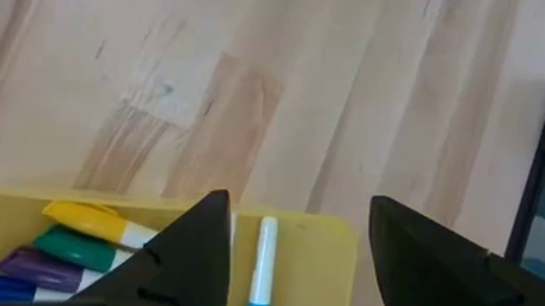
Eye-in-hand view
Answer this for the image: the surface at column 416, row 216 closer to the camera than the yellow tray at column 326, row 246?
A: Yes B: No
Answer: A: Yes
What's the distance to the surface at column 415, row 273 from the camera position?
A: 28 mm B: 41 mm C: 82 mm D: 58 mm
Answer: C: 82 mm
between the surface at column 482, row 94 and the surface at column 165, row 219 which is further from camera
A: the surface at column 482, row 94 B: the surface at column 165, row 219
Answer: A: the surface at column 482, row 94
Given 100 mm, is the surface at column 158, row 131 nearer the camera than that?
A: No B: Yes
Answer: A: No
